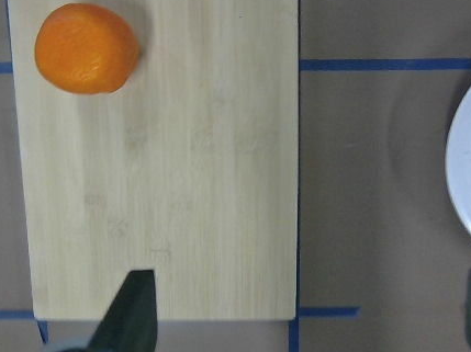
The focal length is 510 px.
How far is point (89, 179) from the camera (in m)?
0.456
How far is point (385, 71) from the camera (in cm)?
45.3
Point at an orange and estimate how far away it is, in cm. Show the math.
Pixel: (87, 48)
Edges: (39, 33), (136, 66)
Size in pixels = sqrt((136 - 39)^2 + (66 - 33)^2) = 102 px
True size: about 7.3 cm
Depth = focal length * true size / size in pixels = 510 * 7.3 / 102 = 36.5 cm
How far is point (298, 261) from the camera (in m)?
0.484
